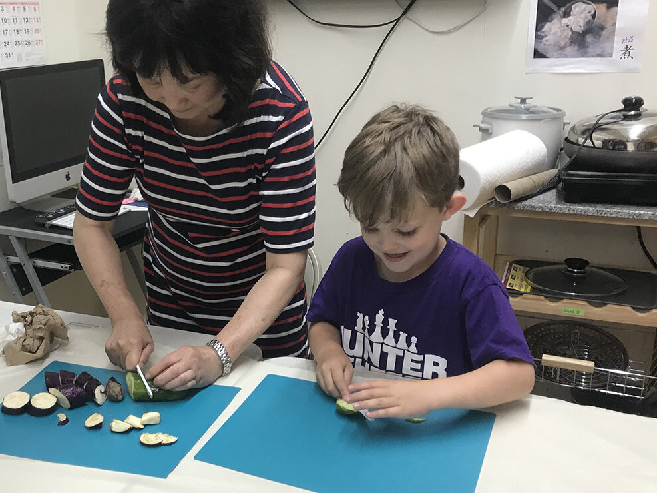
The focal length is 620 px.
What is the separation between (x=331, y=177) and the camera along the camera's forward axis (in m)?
2.39

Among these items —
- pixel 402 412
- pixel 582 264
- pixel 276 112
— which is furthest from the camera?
pixel 582 264

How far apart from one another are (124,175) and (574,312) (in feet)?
3.99

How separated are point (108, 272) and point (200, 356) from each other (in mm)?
284

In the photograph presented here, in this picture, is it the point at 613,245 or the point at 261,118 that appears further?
the point at 613,245

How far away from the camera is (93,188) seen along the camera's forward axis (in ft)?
3.69

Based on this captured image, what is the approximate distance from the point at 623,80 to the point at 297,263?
1.41 m

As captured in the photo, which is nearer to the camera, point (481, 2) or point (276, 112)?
point (276, 112)

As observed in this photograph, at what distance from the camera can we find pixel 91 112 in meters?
2.17

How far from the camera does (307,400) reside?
3.13ft

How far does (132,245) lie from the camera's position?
6.63 ft

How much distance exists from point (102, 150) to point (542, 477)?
868 millimetres

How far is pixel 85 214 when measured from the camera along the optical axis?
1151mm

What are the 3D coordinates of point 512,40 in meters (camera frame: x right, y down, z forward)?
(0.59, -0.66, 2.01)

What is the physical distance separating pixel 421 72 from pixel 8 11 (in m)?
1.39

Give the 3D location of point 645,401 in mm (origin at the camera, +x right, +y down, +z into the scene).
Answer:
(842, 411, 1658)

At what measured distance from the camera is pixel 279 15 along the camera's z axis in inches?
88.9

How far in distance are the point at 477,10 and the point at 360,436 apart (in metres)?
1.61

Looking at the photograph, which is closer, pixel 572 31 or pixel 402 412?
pixel 402 412

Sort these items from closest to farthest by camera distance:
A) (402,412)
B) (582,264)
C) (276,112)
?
(402,412) < (276,112) < (582,264)

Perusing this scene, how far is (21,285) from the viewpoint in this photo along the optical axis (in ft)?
6.69

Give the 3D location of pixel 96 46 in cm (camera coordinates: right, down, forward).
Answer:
(-93, -80, 248)

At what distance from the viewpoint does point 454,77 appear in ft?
6.94
